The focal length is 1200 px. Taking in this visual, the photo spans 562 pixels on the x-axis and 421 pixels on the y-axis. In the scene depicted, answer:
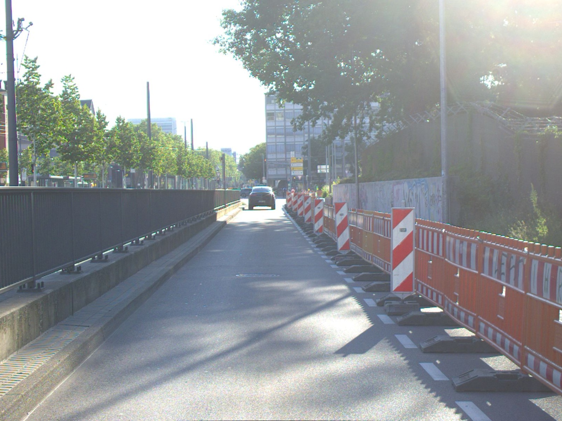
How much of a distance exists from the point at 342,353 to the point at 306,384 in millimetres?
1915

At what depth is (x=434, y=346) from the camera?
11.6m

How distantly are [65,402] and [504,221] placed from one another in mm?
20256

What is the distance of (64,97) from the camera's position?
4779cm

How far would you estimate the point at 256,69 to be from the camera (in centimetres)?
6403

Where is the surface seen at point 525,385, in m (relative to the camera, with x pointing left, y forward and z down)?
(-1.84, 9.05, 1.31)

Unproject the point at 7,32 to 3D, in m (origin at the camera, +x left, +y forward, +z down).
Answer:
(9.96, 43.77, -6.44)

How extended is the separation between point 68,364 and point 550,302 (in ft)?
12.4

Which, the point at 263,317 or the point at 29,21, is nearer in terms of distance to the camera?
the point at 263,317

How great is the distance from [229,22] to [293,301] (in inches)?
1990

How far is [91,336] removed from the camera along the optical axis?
37.6 ft

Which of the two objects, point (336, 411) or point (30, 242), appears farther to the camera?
point (30, 242)

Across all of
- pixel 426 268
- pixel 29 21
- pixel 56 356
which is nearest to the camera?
pixel 56 356

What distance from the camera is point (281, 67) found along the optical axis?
2504 inches

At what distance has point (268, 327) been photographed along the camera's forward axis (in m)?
13.5

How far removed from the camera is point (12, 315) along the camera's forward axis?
970 cm

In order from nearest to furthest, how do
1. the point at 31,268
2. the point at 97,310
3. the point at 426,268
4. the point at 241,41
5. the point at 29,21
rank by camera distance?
the point at 31,268, the point at 97,310, the point at 426,268, the point at 29,21, the point at 241,41

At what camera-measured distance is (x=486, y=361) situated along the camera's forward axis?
36.0 ft

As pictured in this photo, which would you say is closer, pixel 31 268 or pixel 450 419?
pixel 450 419

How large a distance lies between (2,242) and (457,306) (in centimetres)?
537

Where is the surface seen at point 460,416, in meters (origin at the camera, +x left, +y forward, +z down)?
(-1.22, 8.22, 1.40)

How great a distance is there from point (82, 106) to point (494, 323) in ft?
157

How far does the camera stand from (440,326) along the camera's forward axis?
13.4 m
